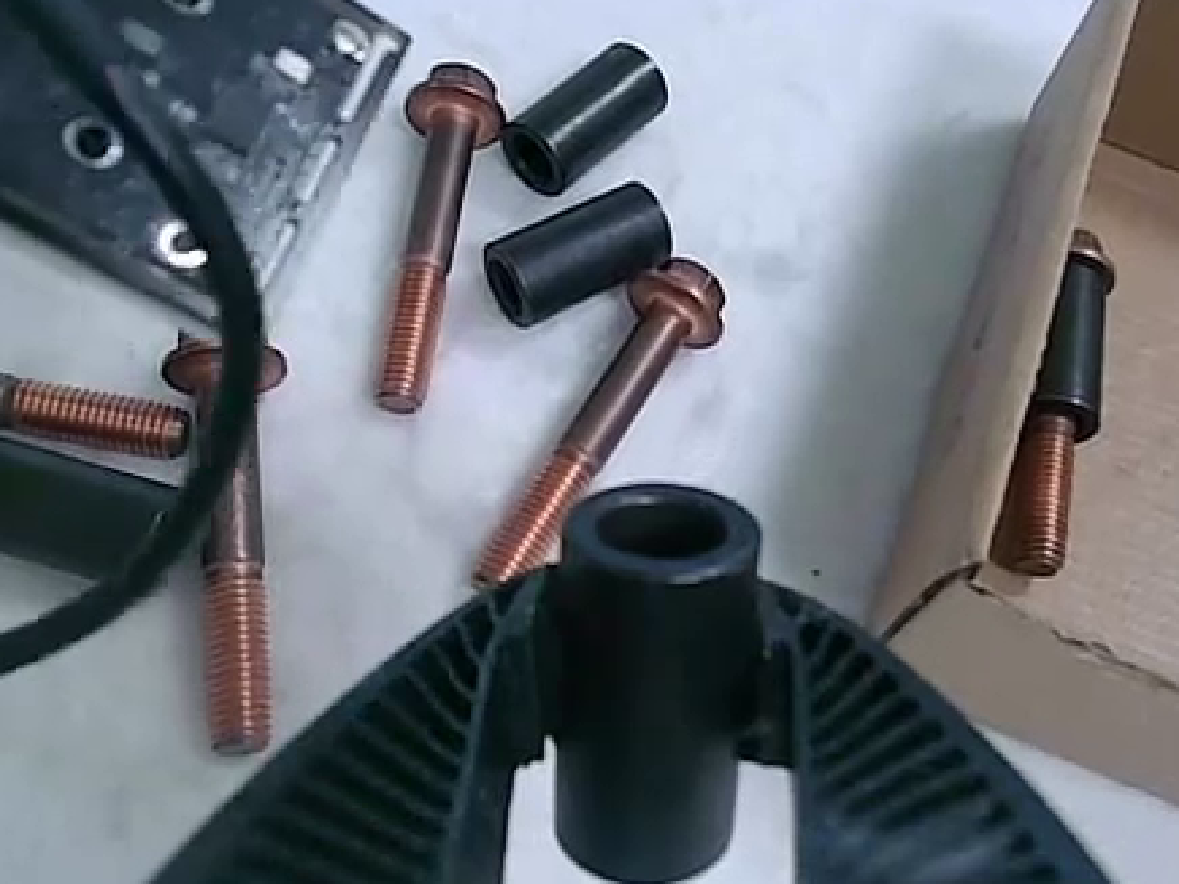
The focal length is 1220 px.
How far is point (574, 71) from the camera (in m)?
0.283
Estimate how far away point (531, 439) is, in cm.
23.5
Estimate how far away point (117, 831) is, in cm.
19.0
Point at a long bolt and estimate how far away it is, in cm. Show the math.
Position in the image: (677, 301)
Edge pixels: (477, 566), (707, 269)
Size in pixels = sqrt((707 - 477)^2 + (566 - 269)^2) = 376 px
Physical size ≈ 7.3 cm
Distance from the camera = focal length * physical size / size in pixels = 1220 * 7.3 / 376 = 23.7 cm
